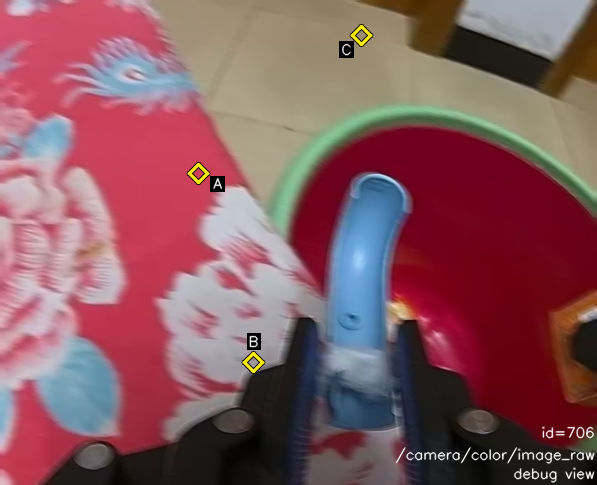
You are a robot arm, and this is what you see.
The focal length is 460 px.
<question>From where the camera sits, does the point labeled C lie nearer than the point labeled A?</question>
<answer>no</answer>
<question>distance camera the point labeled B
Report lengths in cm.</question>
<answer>17.2 centimeters</answer>
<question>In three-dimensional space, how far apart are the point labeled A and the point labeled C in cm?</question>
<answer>123.3 centimeters</answer>
